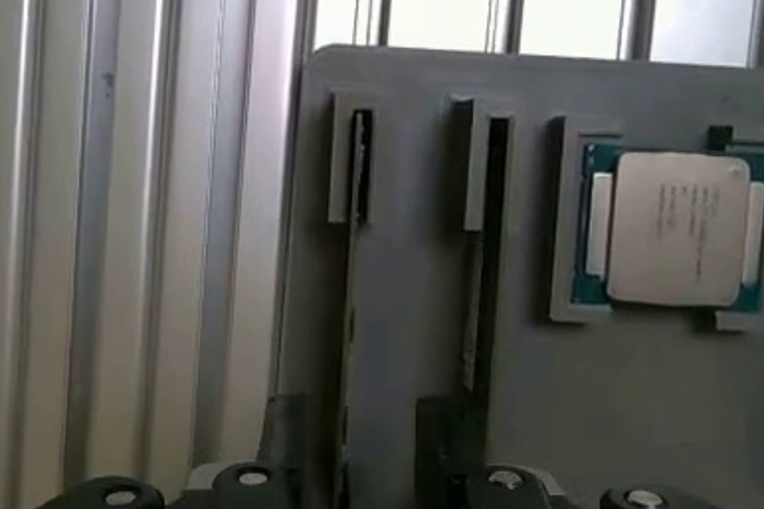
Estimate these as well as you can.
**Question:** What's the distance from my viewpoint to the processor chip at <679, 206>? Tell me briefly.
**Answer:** The camera is 213 mm from the processor chip at <679, 206>.

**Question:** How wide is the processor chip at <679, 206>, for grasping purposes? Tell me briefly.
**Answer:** 39 mm, roughly.

